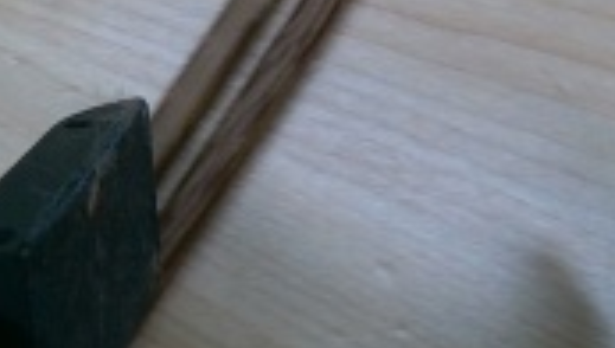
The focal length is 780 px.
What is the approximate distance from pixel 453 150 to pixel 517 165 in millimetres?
10

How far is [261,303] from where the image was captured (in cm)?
11.3

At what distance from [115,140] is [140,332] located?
3.7cm

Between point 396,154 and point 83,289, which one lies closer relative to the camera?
point 83,289

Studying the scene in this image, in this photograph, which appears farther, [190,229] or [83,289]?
[190,229]

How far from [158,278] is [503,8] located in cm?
7.4

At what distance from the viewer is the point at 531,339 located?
0.112m

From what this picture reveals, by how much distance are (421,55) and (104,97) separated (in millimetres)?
52

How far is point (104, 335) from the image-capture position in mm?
80

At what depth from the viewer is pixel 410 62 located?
0.420ft

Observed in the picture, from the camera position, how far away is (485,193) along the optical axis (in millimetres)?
120

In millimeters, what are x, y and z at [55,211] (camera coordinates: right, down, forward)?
(-22, 3, 70)

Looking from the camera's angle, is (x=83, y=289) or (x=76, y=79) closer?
(x=83, y=289)

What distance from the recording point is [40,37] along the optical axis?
0.127 m

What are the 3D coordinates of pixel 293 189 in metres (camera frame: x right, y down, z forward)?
(-0.002, 0.002, 0.119)

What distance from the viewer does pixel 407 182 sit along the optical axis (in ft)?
0.395

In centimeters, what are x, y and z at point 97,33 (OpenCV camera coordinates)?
(-3.4, -2.3, 12.7)

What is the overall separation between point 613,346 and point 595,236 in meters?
0.017

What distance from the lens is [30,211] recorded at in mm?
70

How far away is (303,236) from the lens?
0.117 metres

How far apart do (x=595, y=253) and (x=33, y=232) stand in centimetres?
8.5
